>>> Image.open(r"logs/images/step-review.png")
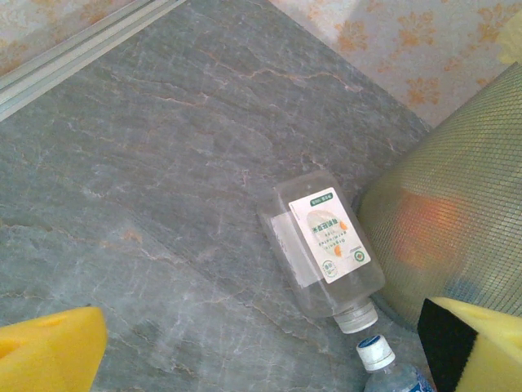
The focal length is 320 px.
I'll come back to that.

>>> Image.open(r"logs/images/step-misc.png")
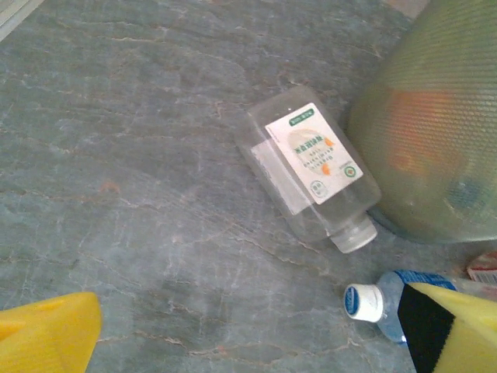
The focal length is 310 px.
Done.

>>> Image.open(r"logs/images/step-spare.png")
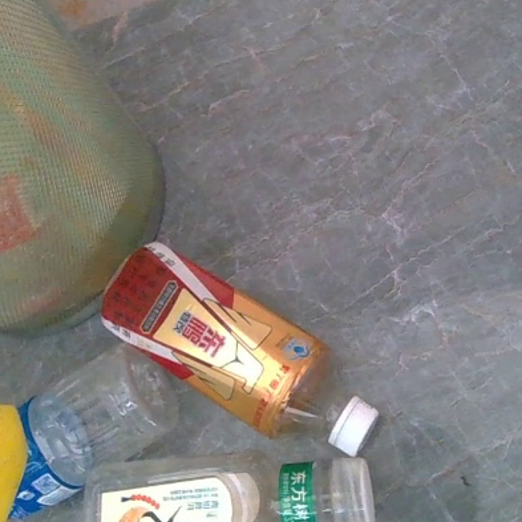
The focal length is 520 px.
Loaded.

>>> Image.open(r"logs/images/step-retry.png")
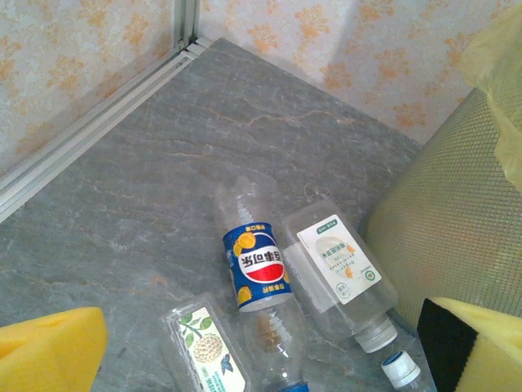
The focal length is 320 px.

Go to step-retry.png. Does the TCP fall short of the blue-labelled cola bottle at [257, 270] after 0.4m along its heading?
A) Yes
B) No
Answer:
B)
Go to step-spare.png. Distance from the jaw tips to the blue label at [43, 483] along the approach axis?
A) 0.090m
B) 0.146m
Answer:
B)
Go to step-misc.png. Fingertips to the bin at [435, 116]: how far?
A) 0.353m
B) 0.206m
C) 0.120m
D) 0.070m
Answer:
B)
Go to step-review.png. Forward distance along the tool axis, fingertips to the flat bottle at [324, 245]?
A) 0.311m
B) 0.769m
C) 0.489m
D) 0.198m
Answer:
D)
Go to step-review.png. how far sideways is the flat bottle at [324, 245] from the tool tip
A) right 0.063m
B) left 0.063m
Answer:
A)
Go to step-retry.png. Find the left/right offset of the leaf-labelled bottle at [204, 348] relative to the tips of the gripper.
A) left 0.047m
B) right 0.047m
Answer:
A)
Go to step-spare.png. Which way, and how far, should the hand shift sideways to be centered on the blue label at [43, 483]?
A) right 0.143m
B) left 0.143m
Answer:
B)
